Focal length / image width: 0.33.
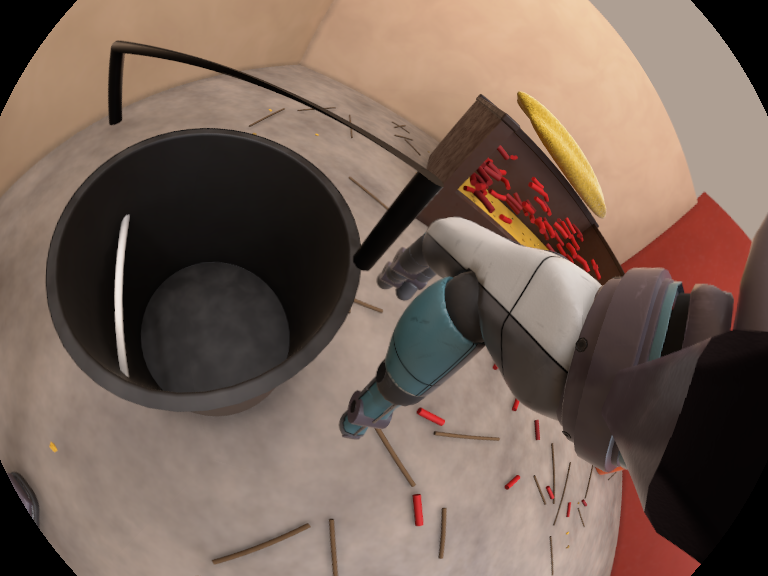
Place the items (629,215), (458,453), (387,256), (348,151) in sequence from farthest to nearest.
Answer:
(629,215), (348,151), (387,256), (458,453)

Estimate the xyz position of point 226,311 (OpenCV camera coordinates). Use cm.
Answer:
(-29.8, 4.5, 41.6)

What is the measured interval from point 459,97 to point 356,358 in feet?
6.40

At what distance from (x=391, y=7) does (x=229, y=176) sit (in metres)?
2.00

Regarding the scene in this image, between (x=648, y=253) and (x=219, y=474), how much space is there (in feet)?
11.63

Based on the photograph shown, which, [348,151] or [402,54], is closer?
[348,151]

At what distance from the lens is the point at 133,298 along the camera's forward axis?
268 mm

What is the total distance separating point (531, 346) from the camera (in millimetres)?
63

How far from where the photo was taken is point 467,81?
136.1cm

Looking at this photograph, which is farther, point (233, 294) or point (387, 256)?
point (387, 256)

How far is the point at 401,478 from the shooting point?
0.42 m

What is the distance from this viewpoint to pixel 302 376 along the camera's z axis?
44.4cm

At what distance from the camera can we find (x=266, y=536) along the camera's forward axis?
9.60 inches

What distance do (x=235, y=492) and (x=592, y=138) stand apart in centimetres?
271.0

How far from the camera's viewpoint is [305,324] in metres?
0.35

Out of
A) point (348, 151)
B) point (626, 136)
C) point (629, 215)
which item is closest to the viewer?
point (348, 151)

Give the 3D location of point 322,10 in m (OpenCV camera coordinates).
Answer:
(-0.456, -2.058, 1.018)

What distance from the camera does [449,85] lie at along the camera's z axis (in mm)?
1421

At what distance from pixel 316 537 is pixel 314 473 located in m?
0.13

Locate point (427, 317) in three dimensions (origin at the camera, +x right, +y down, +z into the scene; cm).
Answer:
(1.7, 1.2, 10.0)

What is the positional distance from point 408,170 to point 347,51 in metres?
1.32

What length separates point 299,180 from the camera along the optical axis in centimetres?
29.8

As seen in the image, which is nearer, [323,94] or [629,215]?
[323,94]
